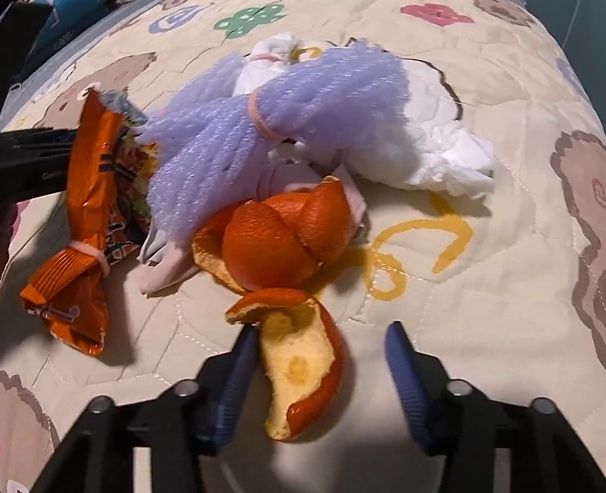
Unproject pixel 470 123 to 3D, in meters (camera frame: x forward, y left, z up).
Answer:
(0.160, -0.105, 0.079)

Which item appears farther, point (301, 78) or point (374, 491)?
point (301, 78)

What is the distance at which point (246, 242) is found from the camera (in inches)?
4.53

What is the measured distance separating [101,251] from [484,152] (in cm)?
19.7

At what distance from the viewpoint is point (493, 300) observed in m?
0.109

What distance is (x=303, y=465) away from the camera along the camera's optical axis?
0.296ft

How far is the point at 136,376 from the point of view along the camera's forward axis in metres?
0.118

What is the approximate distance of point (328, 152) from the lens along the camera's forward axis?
0.131 metres

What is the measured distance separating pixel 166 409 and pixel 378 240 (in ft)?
0.355

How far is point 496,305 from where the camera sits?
0.108 meters

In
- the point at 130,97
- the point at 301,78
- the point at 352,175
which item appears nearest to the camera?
the point at 301,78

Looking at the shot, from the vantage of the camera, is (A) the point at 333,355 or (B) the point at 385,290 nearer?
(A) the point at 333,355

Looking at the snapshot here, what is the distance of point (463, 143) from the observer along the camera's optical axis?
0.133 meters

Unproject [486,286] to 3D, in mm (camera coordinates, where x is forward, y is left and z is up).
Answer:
(113, -78, -17)

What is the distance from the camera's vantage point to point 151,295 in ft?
0.452

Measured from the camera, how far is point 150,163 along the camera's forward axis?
5.74 inches

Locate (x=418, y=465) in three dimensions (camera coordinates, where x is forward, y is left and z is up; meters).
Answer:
(0.083, -0.040, -0.079)

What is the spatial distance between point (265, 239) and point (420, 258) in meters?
0.067

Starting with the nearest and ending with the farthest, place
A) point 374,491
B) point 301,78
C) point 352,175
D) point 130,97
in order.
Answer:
1. point 374,491
2. point 301,78
3. point 352,175
4. point 130,97

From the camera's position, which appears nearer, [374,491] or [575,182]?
[374,491]

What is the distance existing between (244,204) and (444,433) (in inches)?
4.11

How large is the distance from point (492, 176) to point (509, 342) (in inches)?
3.50

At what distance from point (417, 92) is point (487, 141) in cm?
7.0
